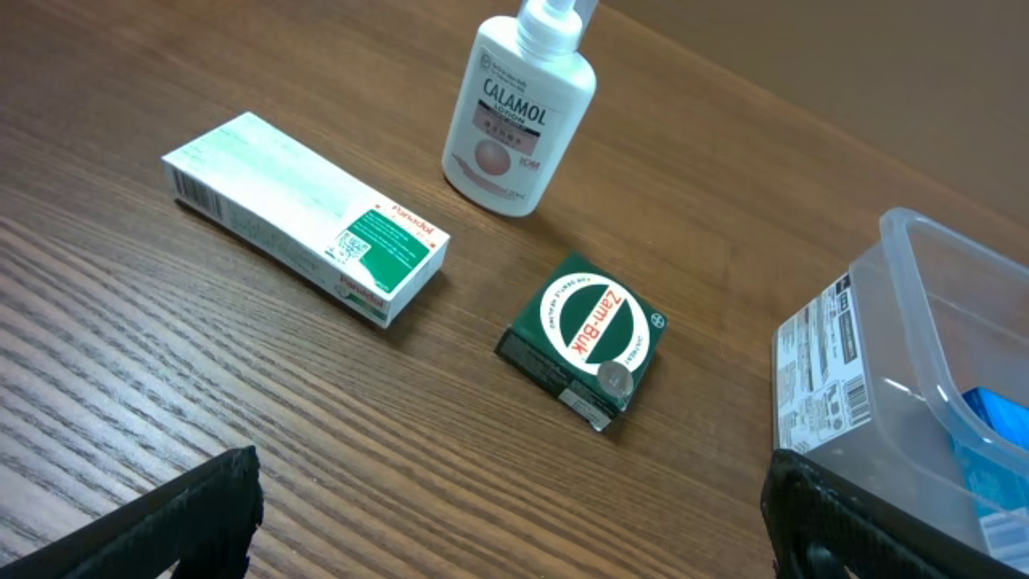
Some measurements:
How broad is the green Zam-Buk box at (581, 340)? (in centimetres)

6.1

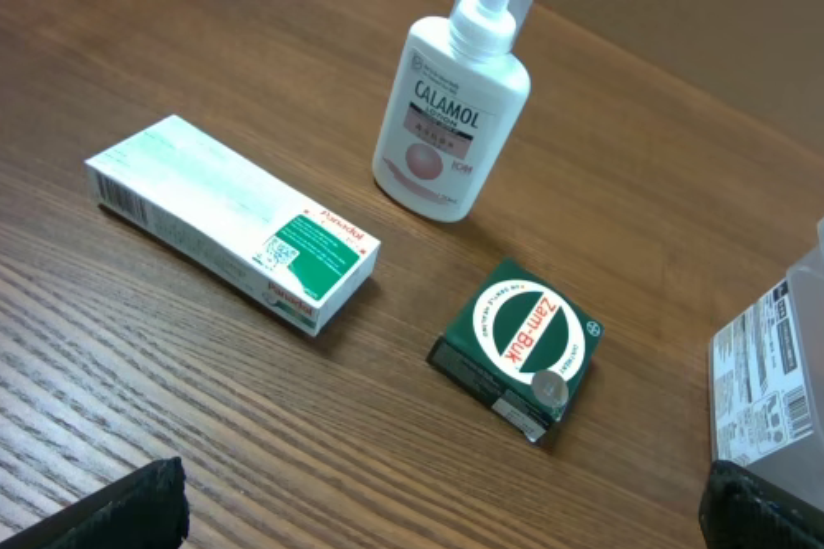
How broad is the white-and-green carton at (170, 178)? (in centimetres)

5.1

